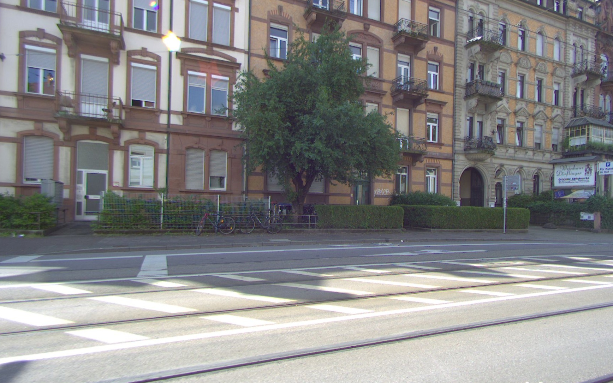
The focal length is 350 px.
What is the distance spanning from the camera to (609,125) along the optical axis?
28772 mm

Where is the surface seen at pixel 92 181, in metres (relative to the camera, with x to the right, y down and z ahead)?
(-10.01, -0.42, 16.55)

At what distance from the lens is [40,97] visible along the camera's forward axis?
51.2 ft

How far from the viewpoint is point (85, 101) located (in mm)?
16467

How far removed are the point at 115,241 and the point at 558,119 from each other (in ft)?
111

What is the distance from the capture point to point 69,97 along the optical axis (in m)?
16.0

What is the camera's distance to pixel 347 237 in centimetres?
1309

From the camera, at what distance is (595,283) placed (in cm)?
667

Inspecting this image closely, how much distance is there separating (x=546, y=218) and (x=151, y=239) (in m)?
25.4

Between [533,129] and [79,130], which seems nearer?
[79,130]

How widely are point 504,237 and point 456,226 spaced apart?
2525 millimetres

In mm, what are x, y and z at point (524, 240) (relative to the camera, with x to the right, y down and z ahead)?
(8928, 1943, 13950)

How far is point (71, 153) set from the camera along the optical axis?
16.1m

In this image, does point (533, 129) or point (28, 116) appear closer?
point (28, 116)

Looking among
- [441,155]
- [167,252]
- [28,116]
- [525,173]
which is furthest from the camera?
[525,173]

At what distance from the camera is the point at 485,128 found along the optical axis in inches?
1025

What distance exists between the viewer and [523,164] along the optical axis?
1095 inches

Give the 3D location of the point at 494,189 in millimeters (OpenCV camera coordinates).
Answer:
(14868, -136, 27135)

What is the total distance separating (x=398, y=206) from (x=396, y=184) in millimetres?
8369

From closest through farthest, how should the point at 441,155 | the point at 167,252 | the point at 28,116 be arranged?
the point at 167,252
the point at 28,116
the point at 441,155

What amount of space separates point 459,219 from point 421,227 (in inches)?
80.7

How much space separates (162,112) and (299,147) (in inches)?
318
